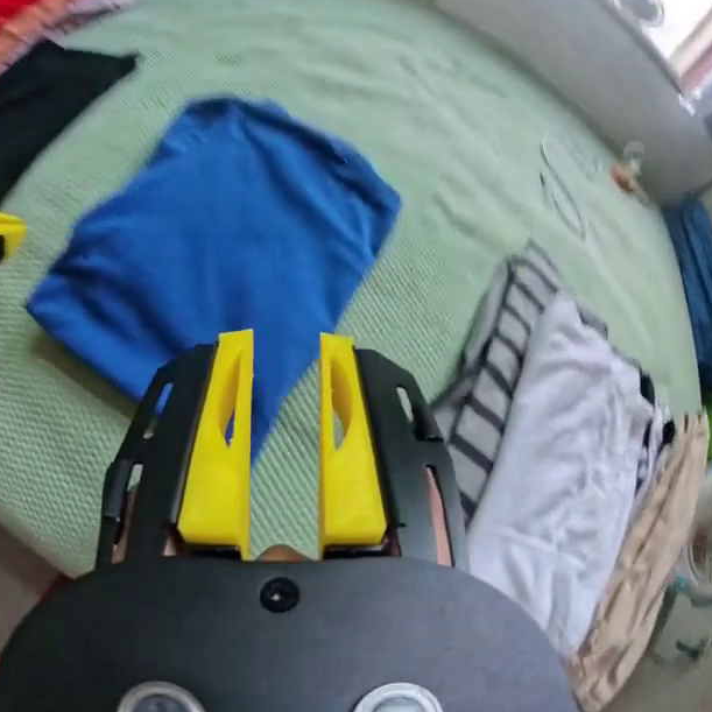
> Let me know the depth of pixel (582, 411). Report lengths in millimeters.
261 millimeters.
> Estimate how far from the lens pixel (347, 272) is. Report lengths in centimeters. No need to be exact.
25 centimeters.
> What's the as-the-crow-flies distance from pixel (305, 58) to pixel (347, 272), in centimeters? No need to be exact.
36 centimeters.
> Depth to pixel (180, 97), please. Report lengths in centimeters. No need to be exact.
25 centimeters.
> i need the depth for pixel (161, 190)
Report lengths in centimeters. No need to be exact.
20 centimeters.
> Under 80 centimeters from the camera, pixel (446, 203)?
Yes.
